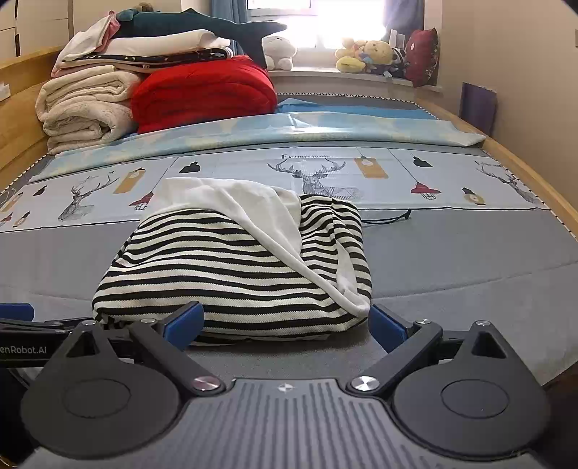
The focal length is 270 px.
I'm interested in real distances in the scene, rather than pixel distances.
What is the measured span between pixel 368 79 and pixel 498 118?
30.17 inches

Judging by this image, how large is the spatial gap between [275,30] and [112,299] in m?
1.094

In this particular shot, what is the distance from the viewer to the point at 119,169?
0.737m

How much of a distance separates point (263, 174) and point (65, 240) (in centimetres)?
53.7

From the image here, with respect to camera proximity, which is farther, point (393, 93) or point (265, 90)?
point (393, 93)

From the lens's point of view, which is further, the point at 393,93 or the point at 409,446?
the point at 393,93

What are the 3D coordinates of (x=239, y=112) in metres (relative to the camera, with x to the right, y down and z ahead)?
(-0.188, -0.489, 0.907)

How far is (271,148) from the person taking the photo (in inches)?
30.77

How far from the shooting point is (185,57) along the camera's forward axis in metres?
0.834

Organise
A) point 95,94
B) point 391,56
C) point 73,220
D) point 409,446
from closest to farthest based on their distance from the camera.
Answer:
point 409,446 < point 73,220 < point 95,94 < point 391,56

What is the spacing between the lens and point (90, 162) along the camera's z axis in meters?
0.780

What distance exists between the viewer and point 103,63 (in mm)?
746

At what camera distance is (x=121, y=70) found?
2.604 ft

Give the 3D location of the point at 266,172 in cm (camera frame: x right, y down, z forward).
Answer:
(-6.2, -18.2, 67.1)

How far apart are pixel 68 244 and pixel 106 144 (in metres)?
0.584

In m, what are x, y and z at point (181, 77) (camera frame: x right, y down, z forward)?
(-0.395, -0.604, 0.785)

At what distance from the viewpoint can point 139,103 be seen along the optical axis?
802 mm

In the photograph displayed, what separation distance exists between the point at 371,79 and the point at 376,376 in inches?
63.06

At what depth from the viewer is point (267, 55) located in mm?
1187

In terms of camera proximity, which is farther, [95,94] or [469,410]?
[95,94]

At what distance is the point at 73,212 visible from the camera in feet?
1.892

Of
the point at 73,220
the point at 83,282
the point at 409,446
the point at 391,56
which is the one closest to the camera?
the point at 409,446

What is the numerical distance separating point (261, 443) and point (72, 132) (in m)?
1.333
